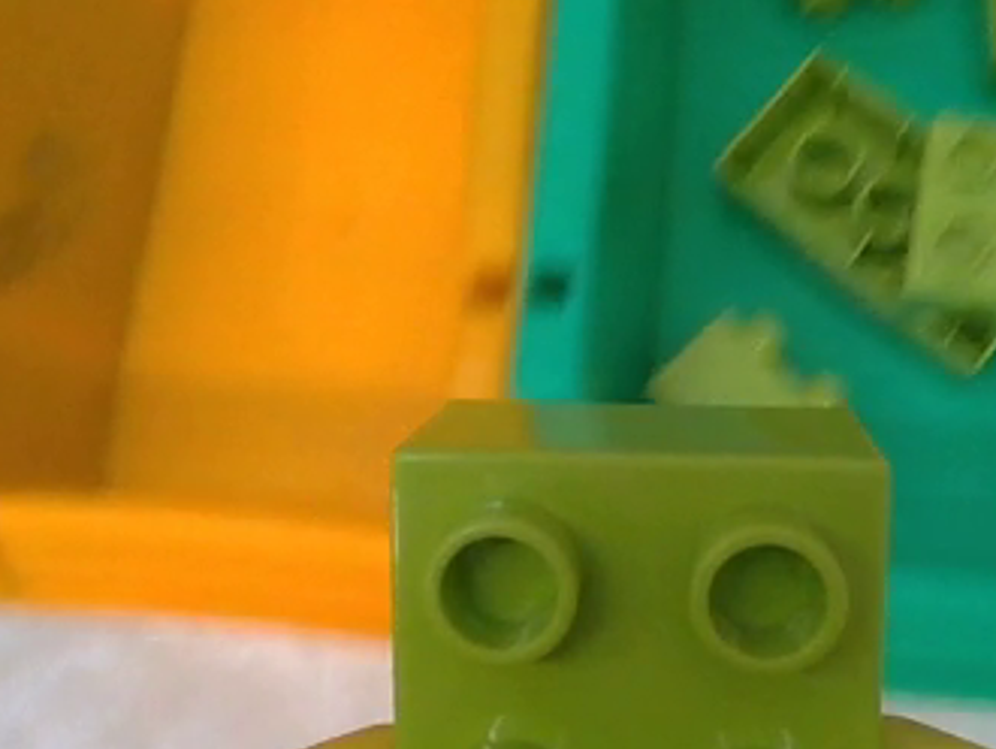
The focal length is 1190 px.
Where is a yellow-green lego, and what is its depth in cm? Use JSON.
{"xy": [638, 590], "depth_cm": 7.6}
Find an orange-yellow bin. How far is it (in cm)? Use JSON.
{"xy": [173, 218], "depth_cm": 27.4}
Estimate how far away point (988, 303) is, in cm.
19.9
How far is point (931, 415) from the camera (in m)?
0.237
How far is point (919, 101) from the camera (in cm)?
25.2
